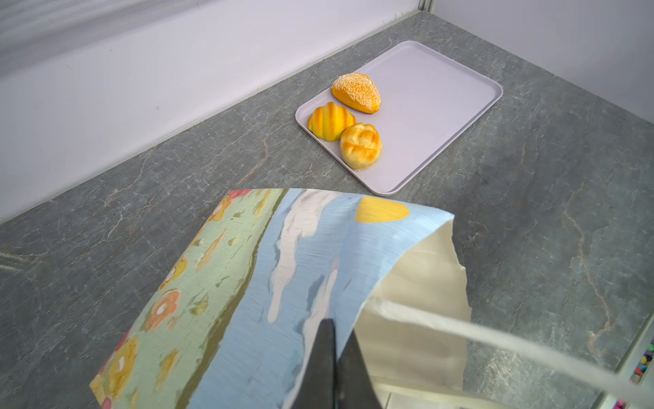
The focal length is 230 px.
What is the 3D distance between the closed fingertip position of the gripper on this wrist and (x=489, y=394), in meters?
0.296

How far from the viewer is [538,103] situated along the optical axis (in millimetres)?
479

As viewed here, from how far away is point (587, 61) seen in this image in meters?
0.479

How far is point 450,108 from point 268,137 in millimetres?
380

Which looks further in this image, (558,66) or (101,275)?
(558,66)

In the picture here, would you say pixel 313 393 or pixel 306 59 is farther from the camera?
pixel 306 59

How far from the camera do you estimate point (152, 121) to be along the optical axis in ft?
1.566

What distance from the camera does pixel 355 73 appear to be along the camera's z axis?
479 mm

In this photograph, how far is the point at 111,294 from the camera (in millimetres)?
340

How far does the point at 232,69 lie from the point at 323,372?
585 millimetres

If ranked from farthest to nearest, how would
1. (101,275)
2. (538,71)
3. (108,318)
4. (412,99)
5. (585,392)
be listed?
1. (538,71)
2. (412,99)
3. (101,275)
4. (108,318)
5. (585,392)

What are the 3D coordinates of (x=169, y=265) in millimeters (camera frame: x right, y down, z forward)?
(-251, 93, 356)

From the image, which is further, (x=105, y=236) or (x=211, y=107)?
(x=211, y=107)

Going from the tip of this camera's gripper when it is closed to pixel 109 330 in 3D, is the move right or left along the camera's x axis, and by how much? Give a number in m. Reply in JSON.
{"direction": "left", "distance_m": 0.306}

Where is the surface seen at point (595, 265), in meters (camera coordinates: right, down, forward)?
(0.375, 0.085, 0.325)

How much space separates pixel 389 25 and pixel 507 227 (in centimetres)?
59.7

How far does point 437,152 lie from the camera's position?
427 mm

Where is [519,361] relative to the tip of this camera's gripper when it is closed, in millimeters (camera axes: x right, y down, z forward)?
(228, 130, 184)

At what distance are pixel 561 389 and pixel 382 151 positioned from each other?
1.237 feet

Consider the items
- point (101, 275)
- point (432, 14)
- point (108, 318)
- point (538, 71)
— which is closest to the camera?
point (108, 318)

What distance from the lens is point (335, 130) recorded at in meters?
0.426

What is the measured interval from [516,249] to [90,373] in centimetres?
60.3

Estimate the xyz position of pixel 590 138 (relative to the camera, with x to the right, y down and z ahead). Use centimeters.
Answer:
(48.7, -11.1, 43.1)

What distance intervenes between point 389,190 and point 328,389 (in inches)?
13.85

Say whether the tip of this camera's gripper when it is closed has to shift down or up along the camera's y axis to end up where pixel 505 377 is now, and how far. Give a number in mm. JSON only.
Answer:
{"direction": "down", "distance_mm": 144}

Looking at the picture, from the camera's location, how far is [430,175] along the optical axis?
0.407m

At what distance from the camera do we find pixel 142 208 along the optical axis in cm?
40.7
